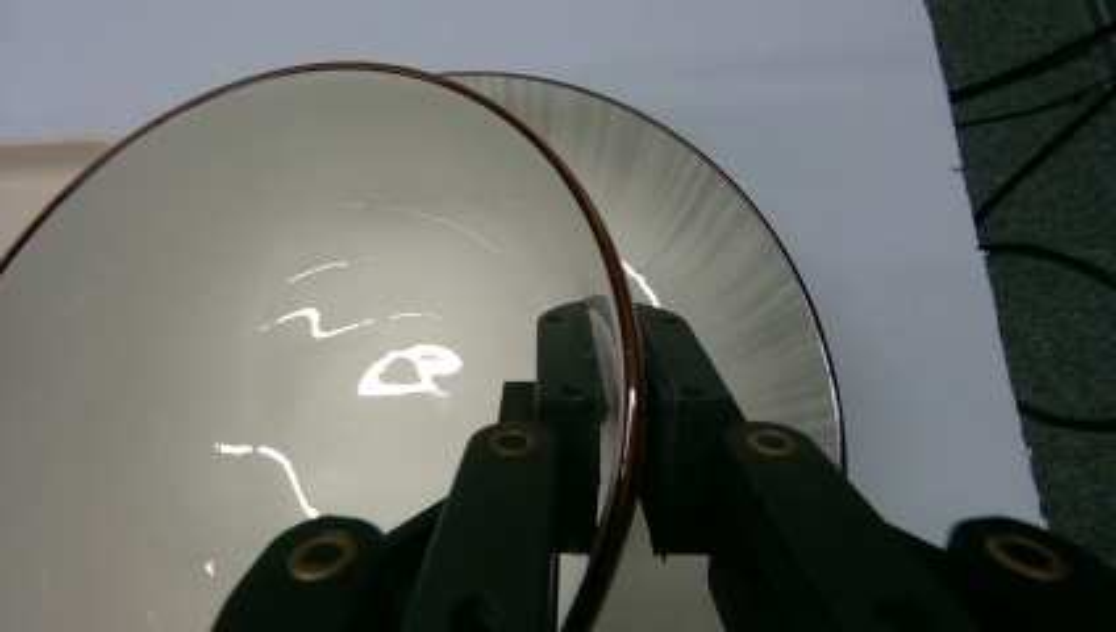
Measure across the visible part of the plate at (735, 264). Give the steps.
Physical span ≈ 10.5 cm
Edge pixels: (550, 79), (841, 429)
Apparent span = sqrt((841 - 550)^2 + (429 - 79)^2) = 455 px
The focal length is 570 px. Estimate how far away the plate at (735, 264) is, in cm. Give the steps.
Depth = focal length * physical span / apparent span = 570 * 10.5 / 455 = 13.2 cm
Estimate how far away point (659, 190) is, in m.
0.139
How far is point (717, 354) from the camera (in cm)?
13.2
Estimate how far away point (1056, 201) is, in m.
0.853
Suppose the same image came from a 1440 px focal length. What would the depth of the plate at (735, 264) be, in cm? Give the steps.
Depth = focal length * physical span / apparent span = 1440 * 10.5 / 455 = 33.2 cm
